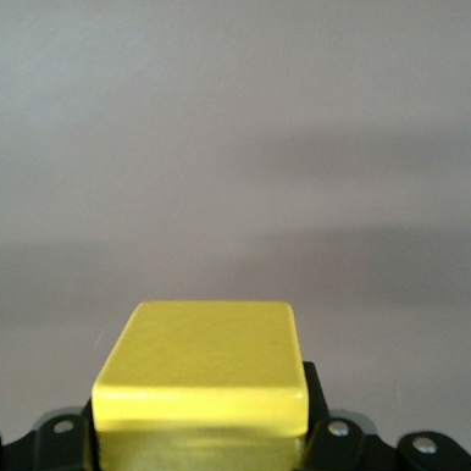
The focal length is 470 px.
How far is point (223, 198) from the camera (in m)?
0.31
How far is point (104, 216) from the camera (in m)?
0.32
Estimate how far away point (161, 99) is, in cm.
30.0
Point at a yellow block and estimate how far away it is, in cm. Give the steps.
Pixel: (200, 397)
Opposite edges: (93, 403), (306, 403)
Apparent size = 306 - 93 = 213 px
True size: about 5.4 cm
Depth = focal length * true size / apparent size = 470 * 5.4 / 213 = 11.9 cm
